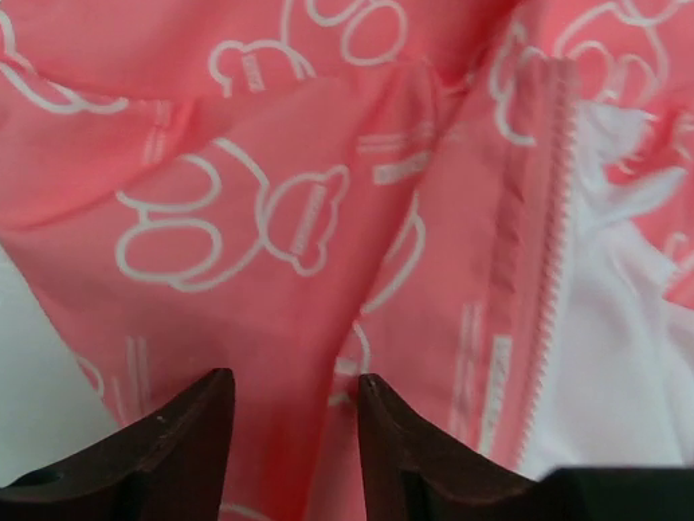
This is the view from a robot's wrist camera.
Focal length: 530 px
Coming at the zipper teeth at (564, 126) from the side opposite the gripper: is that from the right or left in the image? Right.
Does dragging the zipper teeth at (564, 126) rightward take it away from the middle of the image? Yes.
